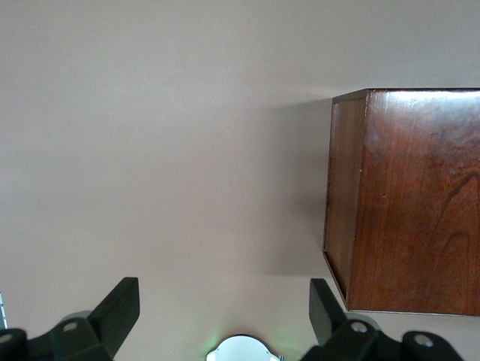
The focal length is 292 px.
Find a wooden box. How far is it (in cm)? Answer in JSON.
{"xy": [408, 199], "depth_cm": 42.0}
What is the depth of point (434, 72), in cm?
57.2
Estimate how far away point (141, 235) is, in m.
0.693
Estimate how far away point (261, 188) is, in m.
0.649
